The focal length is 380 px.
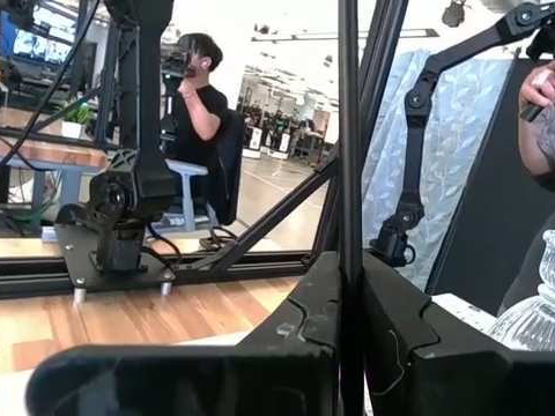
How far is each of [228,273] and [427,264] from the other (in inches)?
74.22

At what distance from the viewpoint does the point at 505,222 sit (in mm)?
1861

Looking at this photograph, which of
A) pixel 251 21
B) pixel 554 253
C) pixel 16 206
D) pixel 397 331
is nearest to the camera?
pixel 397 331

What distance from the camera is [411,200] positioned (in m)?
0.848

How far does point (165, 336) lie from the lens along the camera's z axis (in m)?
0.442

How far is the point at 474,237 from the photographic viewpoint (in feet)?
6.534

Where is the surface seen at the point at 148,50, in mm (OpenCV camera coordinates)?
(-155, -191, 467)

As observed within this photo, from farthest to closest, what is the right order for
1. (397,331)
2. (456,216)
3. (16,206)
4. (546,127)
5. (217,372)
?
(16,206) > (456,216) > (546,127) > (397,331) > (217,372)

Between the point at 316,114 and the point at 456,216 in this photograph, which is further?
the point at 316,114

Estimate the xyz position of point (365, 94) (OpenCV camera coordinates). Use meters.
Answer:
(0.154, -0.198, 0.639)

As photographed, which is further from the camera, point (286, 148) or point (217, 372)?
point (286, 148)

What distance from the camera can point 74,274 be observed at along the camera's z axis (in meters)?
0.489

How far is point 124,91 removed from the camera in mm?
479

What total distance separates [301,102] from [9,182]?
10.330 feet

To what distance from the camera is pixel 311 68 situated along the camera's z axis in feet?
15.048

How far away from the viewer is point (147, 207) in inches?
19.23

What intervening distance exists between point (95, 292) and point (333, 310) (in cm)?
50.3

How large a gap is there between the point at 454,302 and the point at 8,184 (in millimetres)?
2861

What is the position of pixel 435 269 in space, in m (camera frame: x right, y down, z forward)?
(0.951, 0.372, 2.168)

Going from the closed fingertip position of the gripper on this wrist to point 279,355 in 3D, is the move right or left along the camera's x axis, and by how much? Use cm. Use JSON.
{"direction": "left", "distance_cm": 2.0}

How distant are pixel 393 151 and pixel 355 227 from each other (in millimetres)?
2404

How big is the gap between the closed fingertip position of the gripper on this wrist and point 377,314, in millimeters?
35

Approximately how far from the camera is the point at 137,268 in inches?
20.87

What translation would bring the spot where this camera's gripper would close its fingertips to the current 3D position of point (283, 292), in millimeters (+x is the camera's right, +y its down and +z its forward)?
(-8, 120, 512)

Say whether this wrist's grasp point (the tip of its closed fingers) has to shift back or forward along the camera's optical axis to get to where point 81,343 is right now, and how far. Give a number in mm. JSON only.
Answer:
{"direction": "forward", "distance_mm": 297}

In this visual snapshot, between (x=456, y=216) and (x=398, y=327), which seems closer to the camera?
(x=398, y=327)

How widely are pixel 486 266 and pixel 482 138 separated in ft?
2.366
